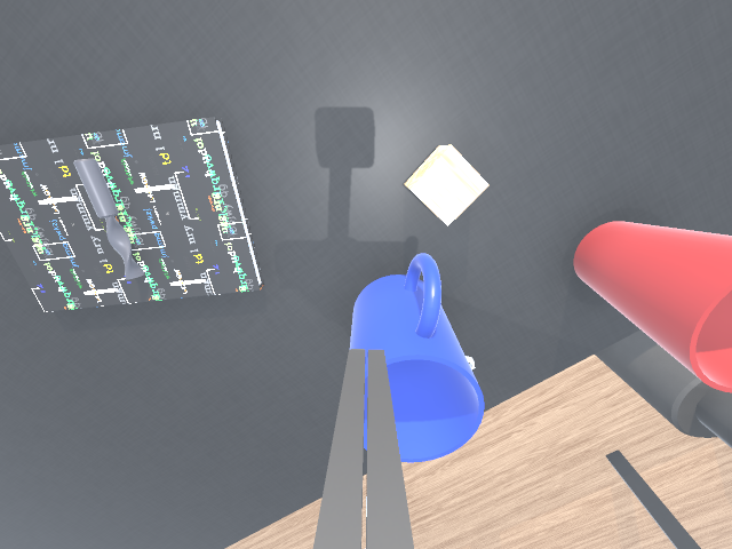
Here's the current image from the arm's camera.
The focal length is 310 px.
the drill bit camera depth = 22 cm
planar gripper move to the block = right: 5 cm; up: 5 cm
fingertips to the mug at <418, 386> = right: 4 cm; down: 10 cm; forward: 9 cm
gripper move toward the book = left: 16 cm; up: 3 cm; forward: 14 cm
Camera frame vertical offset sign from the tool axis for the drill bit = up
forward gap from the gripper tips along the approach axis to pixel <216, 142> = 14 cm
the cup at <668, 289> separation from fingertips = 17 cm
